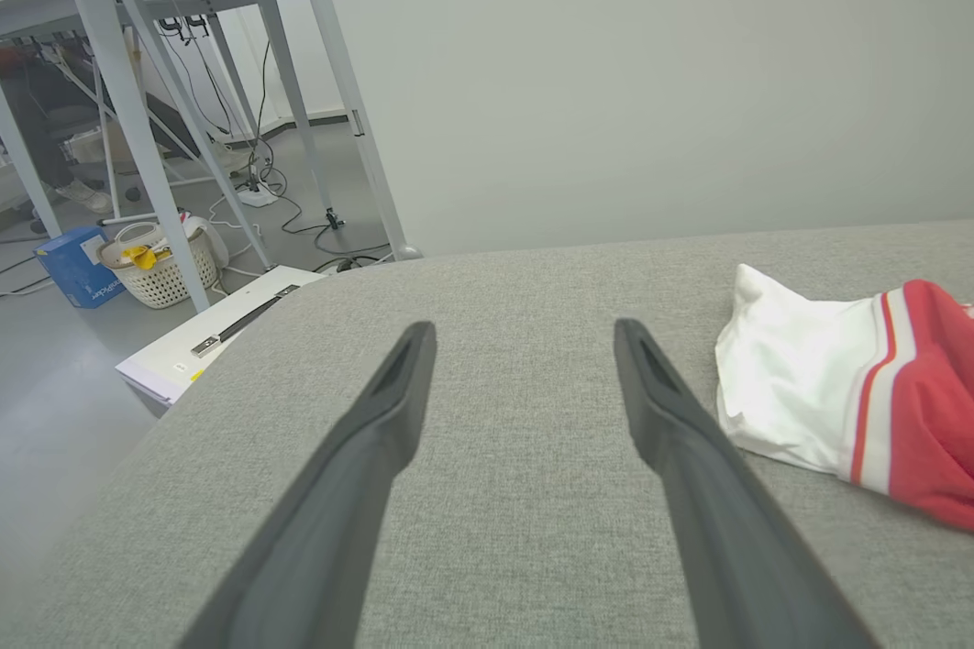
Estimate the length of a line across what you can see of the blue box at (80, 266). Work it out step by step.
Physical size: about 19.2 cm
Edges: (64, 234), (101, 304)
Size in pixels = sqrt((101 - 64)^2 + (304 - 234)^2) = 79 px
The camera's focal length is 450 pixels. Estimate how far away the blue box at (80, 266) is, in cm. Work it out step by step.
Distance from the camera = focal length * physical size / size in pixels = 450 * 19.2 / 79 = 109.4 cm
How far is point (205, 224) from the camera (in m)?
1.151
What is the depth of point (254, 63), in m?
2.240
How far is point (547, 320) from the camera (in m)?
0.290
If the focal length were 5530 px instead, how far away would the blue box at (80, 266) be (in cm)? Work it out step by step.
Distance from the camera = focal length * physical size / size in pixels = 5530 * 19.2 / 79 = 1344.0 cm
